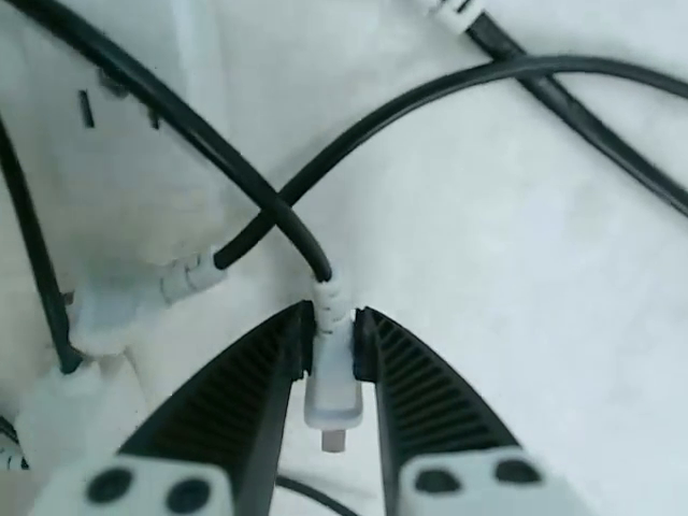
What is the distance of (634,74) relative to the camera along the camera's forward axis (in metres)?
0.101

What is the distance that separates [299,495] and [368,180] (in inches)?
4.86

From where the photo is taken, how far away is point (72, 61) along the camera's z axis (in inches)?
3.47

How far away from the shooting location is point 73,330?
117 mm

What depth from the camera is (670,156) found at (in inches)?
4.37

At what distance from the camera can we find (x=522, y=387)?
148mm

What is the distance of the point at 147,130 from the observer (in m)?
0.094

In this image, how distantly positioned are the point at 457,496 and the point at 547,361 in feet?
0.277

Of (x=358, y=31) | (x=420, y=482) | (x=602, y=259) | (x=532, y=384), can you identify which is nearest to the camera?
(x=420, y=482)

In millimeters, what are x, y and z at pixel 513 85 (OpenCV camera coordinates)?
(37, -35, 105)

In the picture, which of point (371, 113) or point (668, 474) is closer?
point (371, 113)

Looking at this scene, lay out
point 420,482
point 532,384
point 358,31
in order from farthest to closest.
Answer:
point 532,384
point 358,31
point 420,482

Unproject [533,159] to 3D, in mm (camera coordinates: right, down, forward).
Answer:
(45, -21, 112)

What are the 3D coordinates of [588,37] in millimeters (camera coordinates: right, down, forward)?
(51, -43, 99)

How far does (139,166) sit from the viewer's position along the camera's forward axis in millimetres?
98

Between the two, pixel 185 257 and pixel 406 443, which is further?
pixel 185 257

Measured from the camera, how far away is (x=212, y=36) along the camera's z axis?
0.099 meters

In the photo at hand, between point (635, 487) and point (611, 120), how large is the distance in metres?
0.136

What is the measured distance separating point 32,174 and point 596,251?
0.460ft

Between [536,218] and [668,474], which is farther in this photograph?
[668,474]

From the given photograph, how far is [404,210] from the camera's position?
0.392 ft

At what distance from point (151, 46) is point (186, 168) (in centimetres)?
2.3
